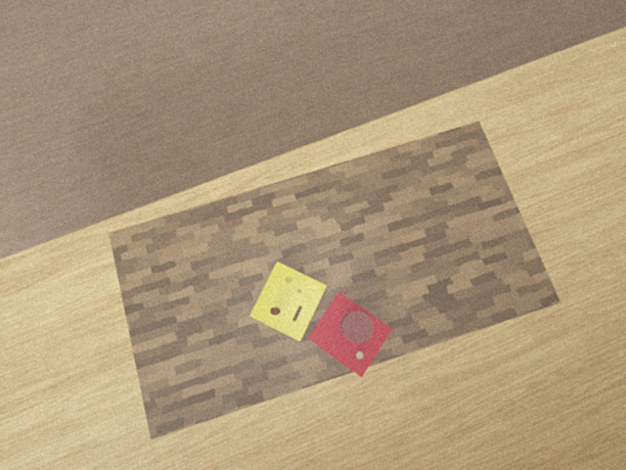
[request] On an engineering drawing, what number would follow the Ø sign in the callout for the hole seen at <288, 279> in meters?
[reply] ~0.01m.
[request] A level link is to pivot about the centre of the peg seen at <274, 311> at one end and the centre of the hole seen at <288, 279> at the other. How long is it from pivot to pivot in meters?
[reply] ~0.05m.
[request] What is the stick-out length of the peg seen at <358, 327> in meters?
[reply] ~0.05m.
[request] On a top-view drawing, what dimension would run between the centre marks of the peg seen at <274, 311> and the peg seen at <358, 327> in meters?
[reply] ~0.11m.
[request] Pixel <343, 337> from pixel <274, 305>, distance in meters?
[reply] ~0.11m.
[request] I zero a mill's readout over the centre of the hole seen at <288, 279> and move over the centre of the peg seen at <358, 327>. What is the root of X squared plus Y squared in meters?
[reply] ~0.11m.
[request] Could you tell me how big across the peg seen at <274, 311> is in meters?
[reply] ~0.01m.
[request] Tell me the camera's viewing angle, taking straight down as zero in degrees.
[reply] ~12 deg.
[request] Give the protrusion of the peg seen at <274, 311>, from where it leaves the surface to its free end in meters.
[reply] ~0.03m.
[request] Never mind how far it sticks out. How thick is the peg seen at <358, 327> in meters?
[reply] ~0.04m.
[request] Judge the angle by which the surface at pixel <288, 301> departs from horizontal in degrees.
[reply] ~0 deg.
